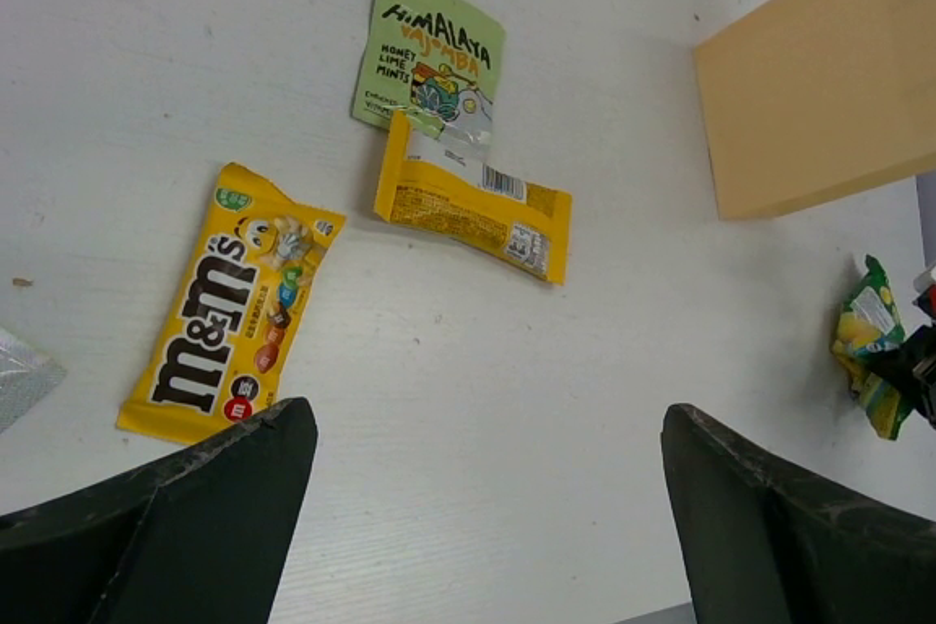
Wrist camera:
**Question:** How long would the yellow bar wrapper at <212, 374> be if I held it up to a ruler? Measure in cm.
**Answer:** about 12.8 centimeters

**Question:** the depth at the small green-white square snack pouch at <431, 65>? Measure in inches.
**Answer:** about 15.2 inches

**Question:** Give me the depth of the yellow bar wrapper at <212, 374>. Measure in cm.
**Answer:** about 29.3 centimeters

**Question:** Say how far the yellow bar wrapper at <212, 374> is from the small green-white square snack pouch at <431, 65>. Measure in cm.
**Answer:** about 22.4 centimeters

